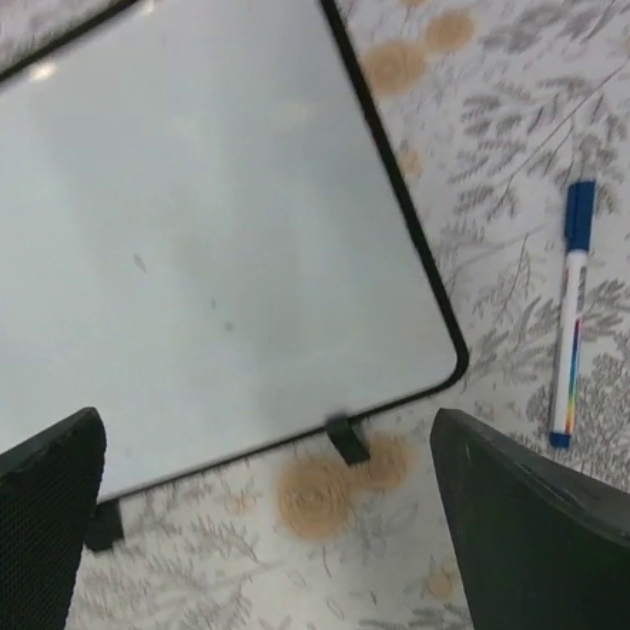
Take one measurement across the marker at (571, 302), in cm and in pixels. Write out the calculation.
Physical span ≈ 13.8 cm
Edges: (559, 446), (582, 181)
Span in the image = √((582 - 559)² + (446 - 181)²) = 266 px
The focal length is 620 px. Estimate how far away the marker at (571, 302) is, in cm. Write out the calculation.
Depth = focal length × physical span / span in the image = 620 × 13.8 / 266 = 32.2 cm
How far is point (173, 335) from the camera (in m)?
0.28
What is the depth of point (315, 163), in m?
0.23
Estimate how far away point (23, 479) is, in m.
0.10
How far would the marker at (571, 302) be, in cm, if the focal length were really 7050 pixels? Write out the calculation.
Depth = focal length × physical span / span in the image = 7050 × 13.8 / 266 = 365.8 cm
